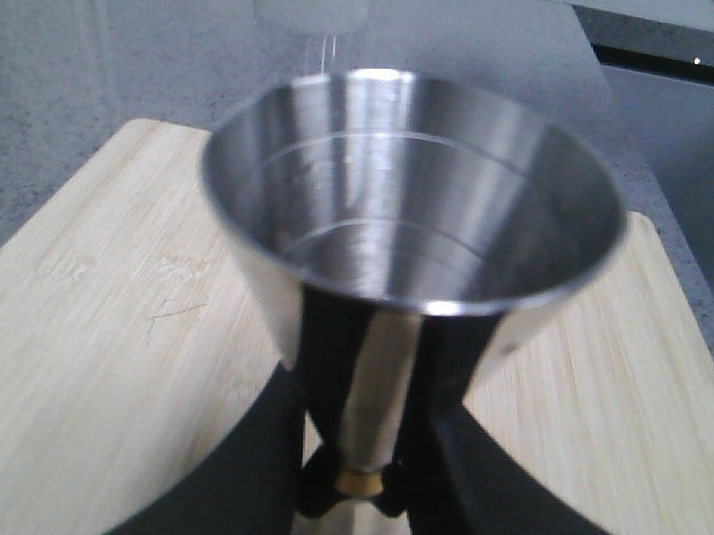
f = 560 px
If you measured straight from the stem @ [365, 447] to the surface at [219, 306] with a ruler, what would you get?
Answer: 131 mm.
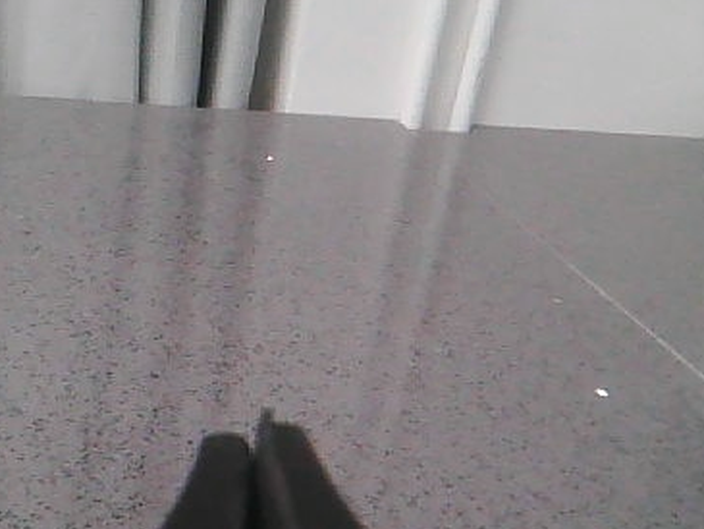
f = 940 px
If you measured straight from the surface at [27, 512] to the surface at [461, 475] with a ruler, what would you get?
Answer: 174 mm.
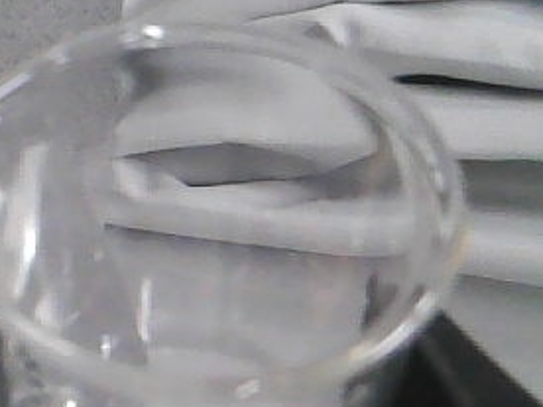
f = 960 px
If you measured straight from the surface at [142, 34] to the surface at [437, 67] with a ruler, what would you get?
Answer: 424 mm.
